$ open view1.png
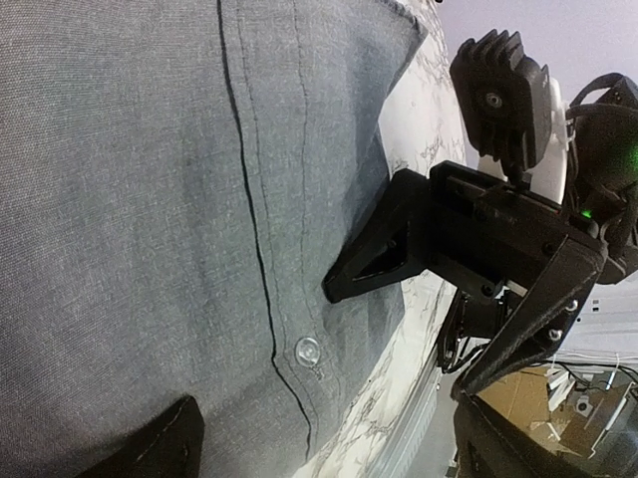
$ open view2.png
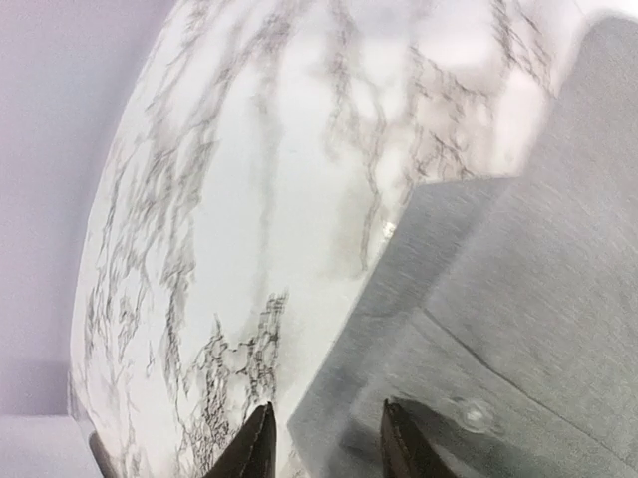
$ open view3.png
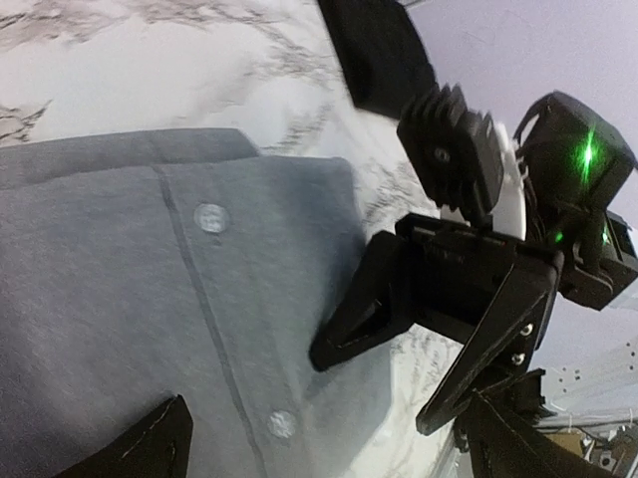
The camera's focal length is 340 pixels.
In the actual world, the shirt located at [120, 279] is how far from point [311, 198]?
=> about 11.0 centimeters
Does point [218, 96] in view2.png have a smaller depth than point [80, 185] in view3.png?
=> no
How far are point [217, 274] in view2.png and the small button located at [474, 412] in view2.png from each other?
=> about 16.9 centimeters
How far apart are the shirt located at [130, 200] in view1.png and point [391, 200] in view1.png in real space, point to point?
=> about 13.3 centimeters
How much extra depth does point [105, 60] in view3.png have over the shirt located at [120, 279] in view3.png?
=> about 2.5 centimeters
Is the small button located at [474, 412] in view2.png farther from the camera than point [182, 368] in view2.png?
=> no
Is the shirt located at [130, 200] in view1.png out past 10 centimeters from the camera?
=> no
